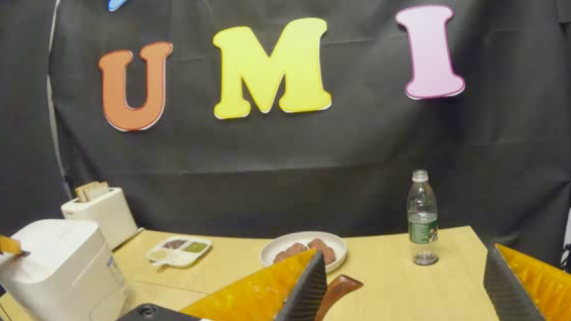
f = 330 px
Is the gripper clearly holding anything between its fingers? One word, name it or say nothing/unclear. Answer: Unclear
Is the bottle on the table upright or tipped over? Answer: The bottle is standing upright.
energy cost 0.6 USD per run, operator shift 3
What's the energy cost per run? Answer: The energy cost is 0.6 USD per run.
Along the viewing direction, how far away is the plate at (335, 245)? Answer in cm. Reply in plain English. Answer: About 74.2 centimeters from the camera.
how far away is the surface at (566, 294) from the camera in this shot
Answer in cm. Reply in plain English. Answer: 7.2 centimeters.
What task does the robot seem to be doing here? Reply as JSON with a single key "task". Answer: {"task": "food preparation or serving at a table"}
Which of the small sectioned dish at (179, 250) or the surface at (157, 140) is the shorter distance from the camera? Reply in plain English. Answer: Closer: the small sectioned dish at (179, 250)
